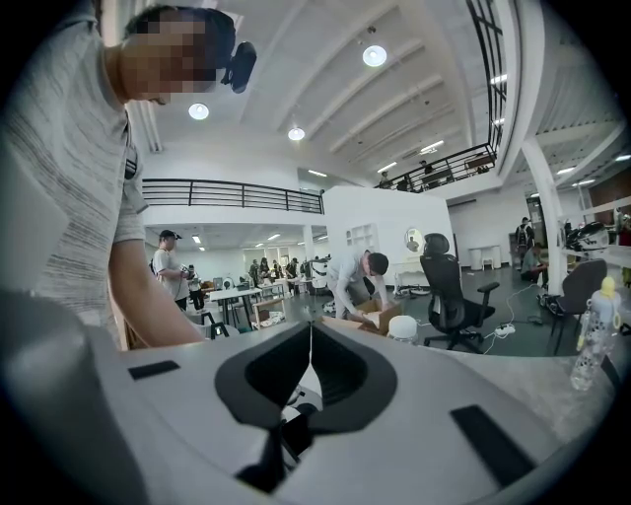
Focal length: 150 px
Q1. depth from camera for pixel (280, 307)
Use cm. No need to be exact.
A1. 198 centimetres

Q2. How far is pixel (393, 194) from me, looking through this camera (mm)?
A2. 3582 millimetres

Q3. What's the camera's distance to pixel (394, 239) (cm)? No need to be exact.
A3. 362 centimetres

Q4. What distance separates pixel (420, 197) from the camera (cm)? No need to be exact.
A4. 307 centimetres

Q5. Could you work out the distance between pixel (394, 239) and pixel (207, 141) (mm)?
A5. 6326 millimetres

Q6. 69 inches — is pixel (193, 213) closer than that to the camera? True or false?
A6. false

